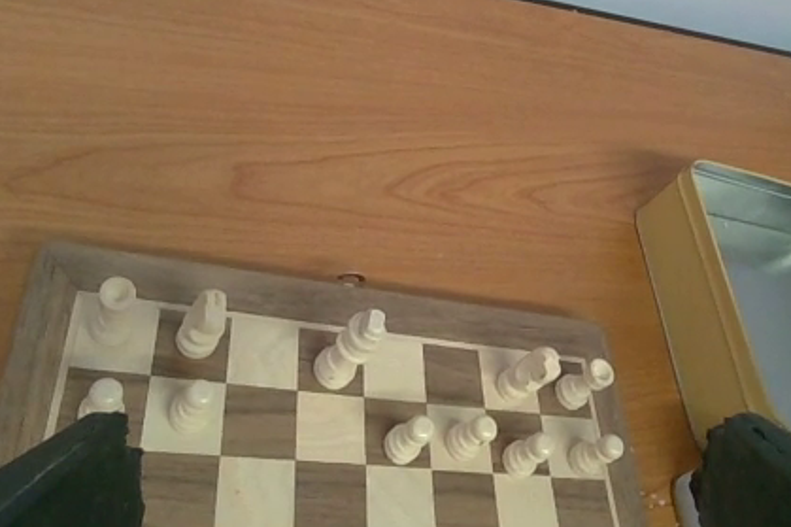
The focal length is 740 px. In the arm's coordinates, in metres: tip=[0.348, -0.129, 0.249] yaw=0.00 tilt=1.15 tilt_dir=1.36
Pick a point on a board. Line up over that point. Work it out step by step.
Board: at (282, 522)
Where the gripper would land: below the picture
Offset right in the picture ≈ 0.037 m
Offset up in the picture ≈ 0.046 m
Picture right, in the arm's axes = (cos(yaw), sin(yaw)) = (cos(0.00), sin(0.00)) = (1.000, 0.000)
Picture up, in the arm's axes = (-sin(yaw), cos(yaw)) = (0.000, 1.000)
Move = offset right × picture right + offset up × picture up = 0.037 × (1.000, 0.000) + 0.046 × (0.000, 1.000) = (0.037, 0.046) m
Target = tip + move = (0.348, -0.129) + (0.037, 0.046) = (0.385, -0.083) m
Length of the move = √(0.037² + 0.046²) = 0.059 m
Lined up to begin with (within 0.02 m)? 0.059 ≥ 0.02, so no
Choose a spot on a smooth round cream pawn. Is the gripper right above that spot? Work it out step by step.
Smooth round cream pawn: at (408, 437)
Where the gripper would land: below the picture
Offset right in the picture ≈ 0.081 m
Offset up in the picture ≈ 0.080 m
Picture right, in the arm's axes = (cos(yaw), sin(yaw)) = (cos(0.00), sin(0.00)) = (1.000, 0.000)
Picture up, in the arm's axes = (-sin(yaw), cos(yaw)) = (0.000, 1.000)
Move = offset right × picture right + offset up × picture up = 0.081 × (1.000, 0.000) + 0.080 × (0.000, 1.000) = (0.081, 0.080) m
Target = tip + move = (0.348, -0.129) + (0.081, 0.080) = (0.429, -0.049) m
Length of the move = √(0.081² + 0.080²) = 0.114 m
Lined up (within 0.02 m)? 0.114 ≥ 0.02, so no
